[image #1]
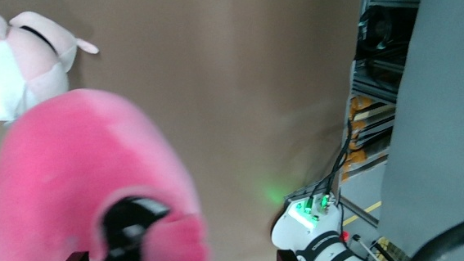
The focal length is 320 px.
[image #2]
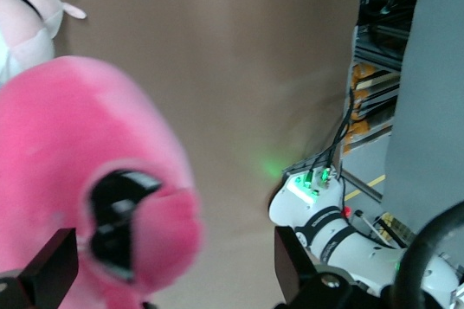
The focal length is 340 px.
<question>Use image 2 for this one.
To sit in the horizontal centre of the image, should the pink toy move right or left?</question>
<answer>right</answer>
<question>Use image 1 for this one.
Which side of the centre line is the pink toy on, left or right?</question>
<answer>left</answer>
